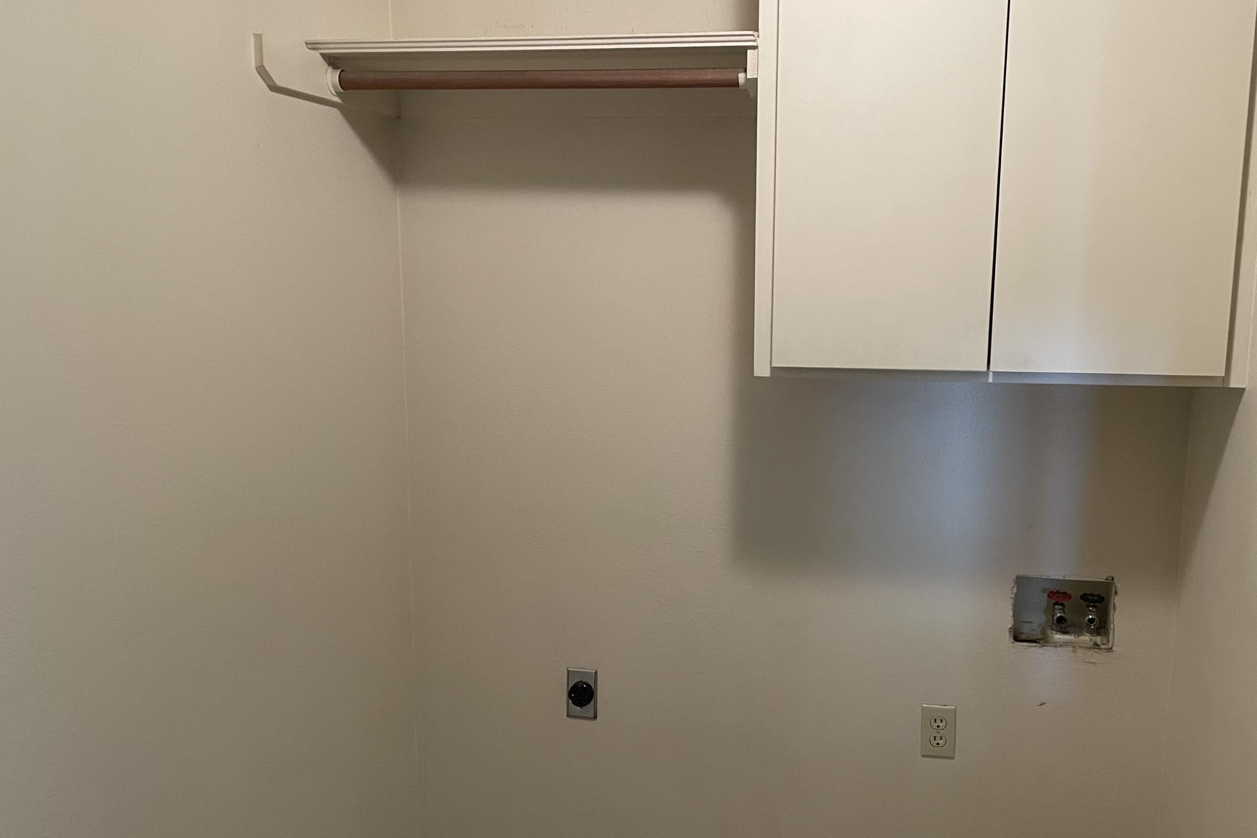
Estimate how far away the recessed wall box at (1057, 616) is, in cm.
218.2
